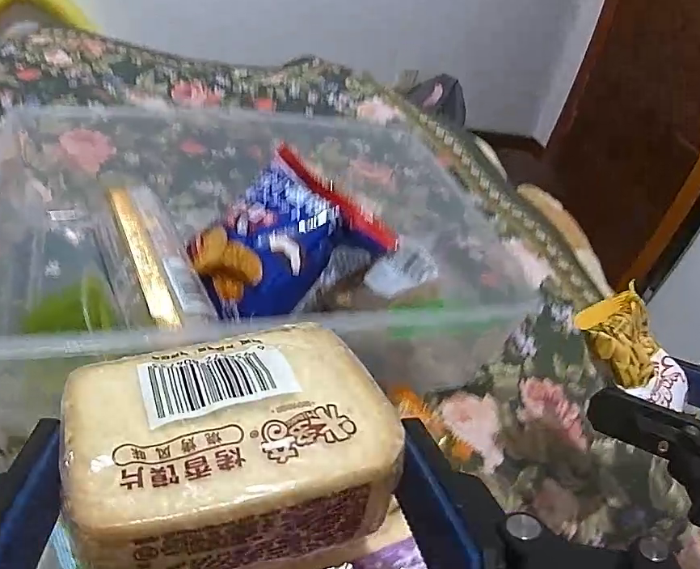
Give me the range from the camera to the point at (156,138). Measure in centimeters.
25.0 cm.
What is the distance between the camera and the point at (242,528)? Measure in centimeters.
8.7 cm.
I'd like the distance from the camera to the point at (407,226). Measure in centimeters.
32.8 cm.
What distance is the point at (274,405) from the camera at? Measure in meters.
0.104 m.
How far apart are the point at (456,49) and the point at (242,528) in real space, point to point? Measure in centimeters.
190.9 cm.
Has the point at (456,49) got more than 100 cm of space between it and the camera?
Yes.
